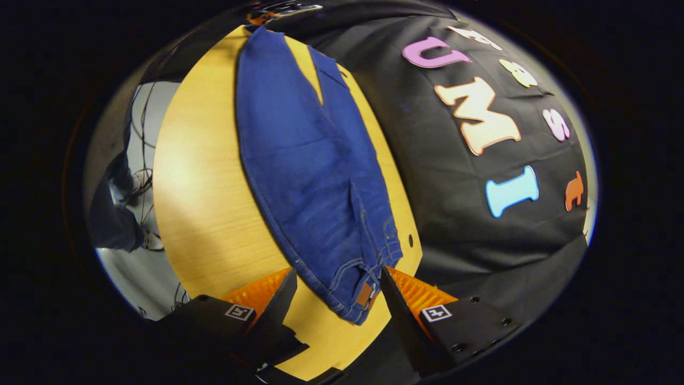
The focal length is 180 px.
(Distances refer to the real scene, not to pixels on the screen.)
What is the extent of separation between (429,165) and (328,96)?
494mm

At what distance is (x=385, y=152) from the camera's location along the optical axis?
2.180 ft

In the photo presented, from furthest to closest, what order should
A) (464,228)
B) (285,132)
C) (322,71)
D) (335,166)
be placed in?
(464,228) → (322,71) → (335,166) → (285,132)

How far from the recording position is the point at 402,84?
598 mm

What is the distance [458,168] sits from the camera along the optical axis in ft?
1.87

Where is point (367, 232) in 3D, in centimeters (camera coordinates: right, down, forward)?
(4.5, 7.4, 30.5)

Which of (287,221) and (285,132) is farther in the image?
(285,132)

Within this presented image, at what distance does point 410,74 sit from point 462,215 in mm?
766

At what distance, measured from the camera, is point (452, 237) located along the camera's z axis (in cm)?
63.9

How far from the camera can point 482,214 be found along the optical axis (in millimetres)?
544

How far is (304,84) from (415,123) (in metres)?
0.52

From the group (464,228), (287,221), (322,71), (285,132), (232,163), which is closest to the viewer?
(232,163)

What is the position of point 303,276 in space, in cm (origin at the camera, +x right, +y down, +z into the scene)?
(-4.6, 10.5, 17.6)

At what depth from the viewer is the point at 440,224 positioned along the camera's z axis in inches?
26.04

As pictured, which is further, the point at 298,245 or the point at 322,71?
the point at 322,71

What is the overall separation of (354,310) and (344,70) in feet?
3.60

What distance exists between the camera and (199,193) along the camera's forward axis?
114 millimetres

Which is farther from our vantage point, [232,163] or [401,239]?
[401,239]

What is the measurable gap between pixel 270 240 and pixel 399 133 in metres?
0.71

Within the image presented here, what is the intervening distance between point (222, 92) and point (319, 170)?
20.2cm

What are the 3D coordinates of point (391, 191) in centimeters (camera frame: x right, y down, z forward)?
(17.3, -2.1, 58.7)

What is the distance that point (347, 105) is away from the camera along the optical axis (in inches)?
18.69

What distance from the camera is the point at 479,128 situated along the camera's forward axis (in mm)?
482
